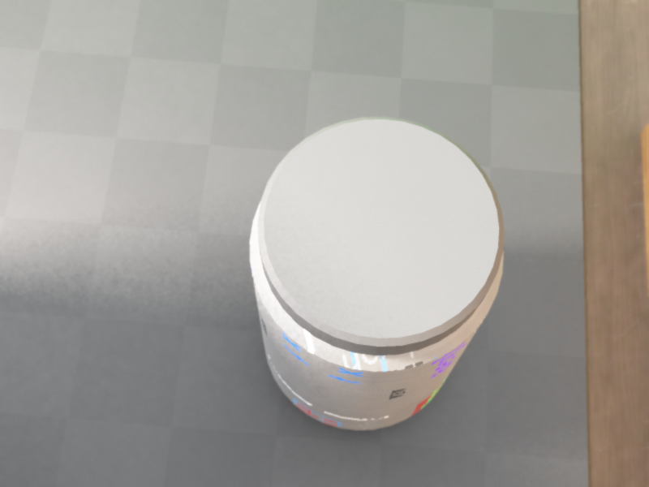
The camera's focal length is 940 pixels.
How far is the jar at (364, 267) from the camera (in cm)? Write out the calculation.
Actual size ≈ 7.9 cm
Opposite edges: (260, 201), (472, 335)
Size in the image = √((472 − 260)² + (335 − 201)²) = 251 px
Distance = focal length × actual size ÷ size in the image = 940 × 7.9 ÷ 251 = 29.6 cm
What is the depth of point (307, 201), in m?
0.29
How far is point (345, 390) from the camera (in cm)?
32.3
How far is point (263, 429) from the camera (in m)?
0.40
